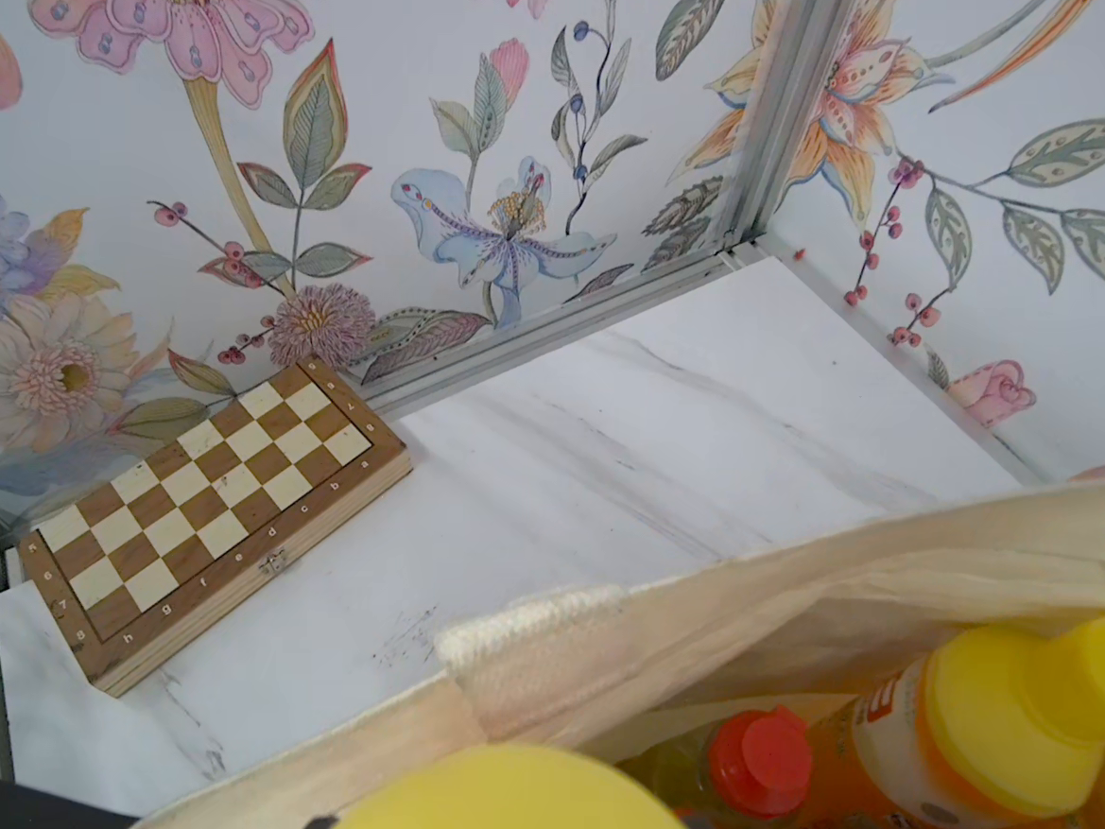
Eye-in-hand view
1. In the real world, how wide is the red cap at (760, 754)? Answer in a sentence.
The red cap at (760, 754) is roughly 31 millimeters across.
